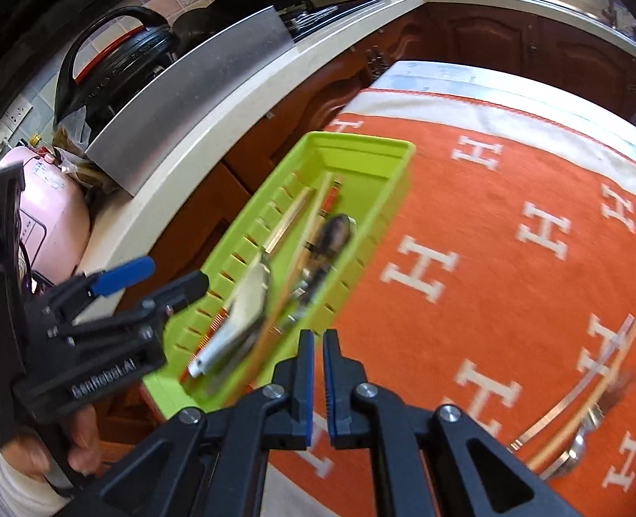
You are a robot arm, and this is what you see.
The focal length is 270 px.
estimated depth of the spot at <416, 120> = 28.4 cm.
the spot at <342, 35> camera depth = 33.8 cm.
the spot at <483, 409> depth estimate = 13.0 cm.
